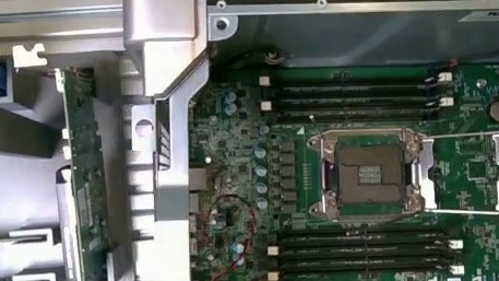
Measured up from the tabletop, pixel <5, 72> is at 0.041 meters.
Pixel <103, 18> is 0.000 meters above the tabletop.
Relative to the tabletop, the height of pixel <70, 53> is 0.000 meters.
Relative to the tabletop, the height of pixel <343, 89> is 0.019 meters.
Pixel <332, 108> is 0.019 meters above the tabletop.
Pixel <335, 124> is 0.018 meters above the tabletop.
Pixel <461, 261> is 0.021 meters above the tabletop.
